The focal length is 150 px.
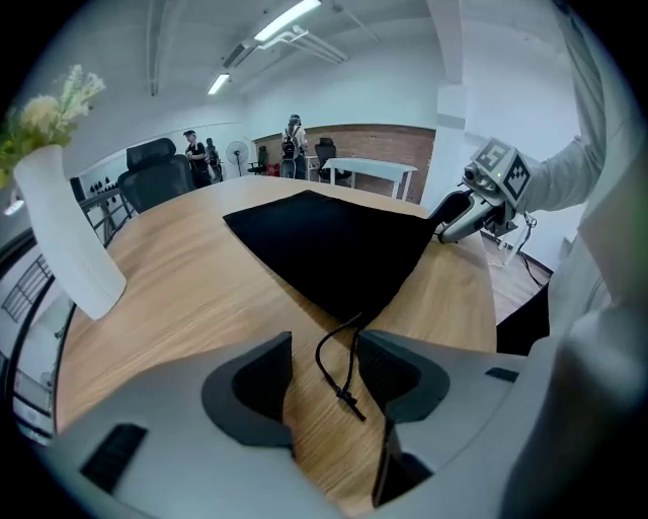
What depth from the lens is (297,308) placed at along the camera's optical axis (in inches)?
5.21

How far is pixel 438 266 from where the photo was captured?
0.590 feet

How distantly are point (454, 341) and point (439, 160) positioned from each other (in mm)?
2695

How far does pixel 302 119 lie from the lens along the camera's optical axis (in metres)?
2.771

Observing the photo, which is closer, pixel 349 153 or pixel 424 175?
pixel 424 175

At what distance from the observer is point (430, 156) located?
1884mm

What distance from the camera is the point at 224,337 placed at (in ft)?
0.354

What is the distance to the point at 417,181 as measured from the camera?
2.238 metres

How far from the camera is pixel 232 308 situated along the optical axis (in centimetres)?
13.0

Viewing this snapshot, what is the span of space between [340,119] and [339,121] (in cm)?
4.5

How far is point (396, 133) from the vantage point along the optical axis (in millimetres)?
2013

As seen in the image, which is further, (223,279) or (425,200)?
(425,200)

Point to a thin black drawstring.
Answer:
(344,395)

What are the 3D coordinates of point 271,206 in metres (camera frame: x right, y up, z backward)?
(-0.121, 0.119, -0.330)

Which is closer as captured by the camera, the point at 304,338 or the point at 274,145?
the point at 304,338

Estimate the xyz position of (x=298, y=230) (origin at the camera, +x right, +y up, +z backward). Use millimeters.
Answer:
(-41, 43, -235)

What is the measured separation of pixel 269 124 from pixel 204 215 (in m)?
4.885

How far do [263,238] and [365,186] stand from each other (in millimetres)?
3158
